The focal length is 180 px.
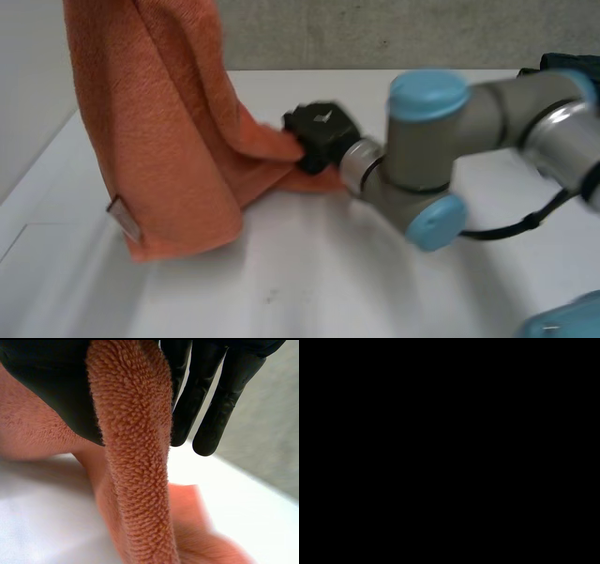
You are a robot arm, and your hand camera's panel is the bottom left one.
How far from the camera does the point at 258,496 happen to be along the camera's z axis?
0.40 metres

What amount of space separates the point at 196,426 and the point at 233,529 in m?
0.45

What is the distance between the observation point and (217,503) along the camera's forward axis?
0.30 meters

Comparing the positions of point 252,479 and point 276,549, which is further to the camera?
point 252,479

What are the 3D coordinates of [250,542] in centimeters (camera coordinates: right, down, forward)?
(13.2, 11.8, 23.4)

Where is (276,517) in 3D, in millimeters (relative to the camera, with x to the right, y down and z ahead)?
(233, 122, 330)

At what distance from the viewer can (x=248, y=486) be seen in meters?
0.43

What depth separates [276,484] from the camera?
0.48m

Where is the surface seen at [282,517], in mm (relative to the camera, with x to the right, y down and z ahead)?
(250, 124, 340)

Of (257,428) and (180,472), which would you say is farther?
(257,428)

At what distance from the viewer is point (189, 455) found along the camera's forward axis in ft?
1.58

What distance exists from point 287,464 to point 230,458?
5.62 inches

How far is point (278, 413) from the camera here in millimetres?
476

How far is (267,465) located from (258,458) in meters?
0.03

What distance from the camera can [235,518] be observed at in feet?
0.90

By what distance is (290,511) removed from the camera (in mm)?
377

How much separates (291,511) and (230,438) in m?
0.25

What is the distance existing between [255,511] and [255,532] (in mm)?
75

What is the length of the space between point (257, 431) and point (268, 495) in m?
0.18

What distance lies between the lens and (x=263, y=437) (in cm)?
50.2

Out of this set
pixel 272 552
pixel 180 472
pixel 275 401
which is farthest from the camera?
pixel 275 401

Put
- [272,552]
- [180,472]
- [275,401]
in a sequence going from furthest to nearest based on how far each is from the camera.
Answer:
1. [275,401]
2. [180,472]
3. [272,552]

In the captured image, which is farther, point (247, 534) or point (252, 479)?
point (252, 479)
